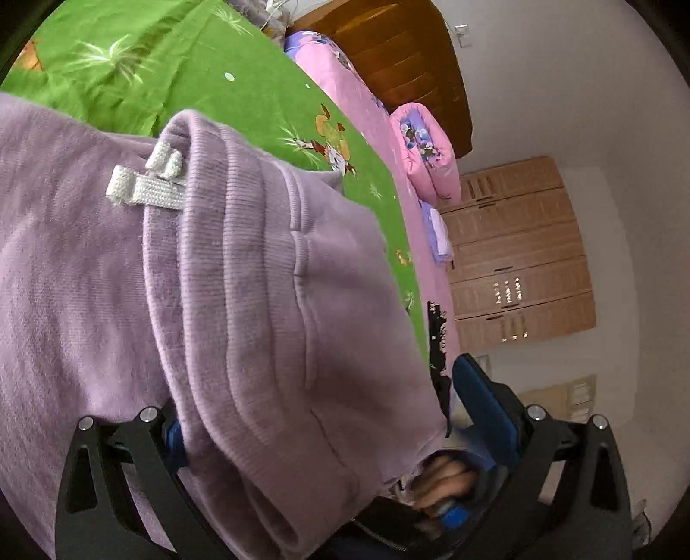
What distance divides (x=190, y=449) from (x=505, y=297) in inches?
110.95

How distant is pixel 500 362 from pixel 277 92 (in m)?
3.03

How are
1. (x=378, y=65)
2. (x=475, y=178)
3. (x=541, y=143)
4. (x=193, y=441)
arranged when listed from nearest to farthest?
1. (x=193, y=441)
2. (x=378, y=65)
3. (x=541, y=143)
4. (x=475, y=178)

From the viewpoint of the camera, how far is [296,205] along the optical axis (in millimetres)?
149

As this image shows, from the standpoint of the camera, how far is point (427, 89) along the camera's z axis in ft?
4.28

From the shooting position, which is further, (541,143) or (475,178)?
(475,178)

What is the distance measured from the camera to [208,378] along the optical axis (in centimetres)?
9.1

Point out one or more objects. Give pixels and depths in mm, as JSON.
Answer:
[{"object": "rolled pink quilt", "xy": [427, 155], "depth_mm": 1313}, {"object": "white drawstring", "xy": [147, 190], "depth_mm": 96}, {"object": "wooden headboard", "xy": [401, 56], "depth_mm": 1037}, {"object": "wooden wardrobe", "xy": [518, 250], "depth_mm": 2295}, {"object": "green printed sheet", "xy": [242, 69], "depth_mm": 195}]

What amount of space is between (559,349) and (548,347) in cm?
14.2

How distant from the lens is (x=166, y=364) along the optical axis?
8.8cm

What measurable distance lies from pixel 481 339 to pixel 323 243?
2.75 metres

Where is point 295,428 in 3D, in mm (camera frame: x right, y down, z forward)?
(-23, 72, 115)

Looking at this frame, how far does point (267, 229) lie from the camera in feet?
0.42

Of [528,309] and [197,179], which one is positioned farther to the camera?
[528,309]

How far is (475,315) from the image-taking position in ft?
8.17

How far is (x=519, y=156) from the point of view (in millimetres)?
2228

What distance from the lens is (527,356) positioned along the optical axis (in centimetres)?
226.3

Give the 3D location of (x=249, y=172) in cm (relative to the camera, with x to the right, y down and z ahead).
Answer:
(-4.6, -5.4, 11.7)
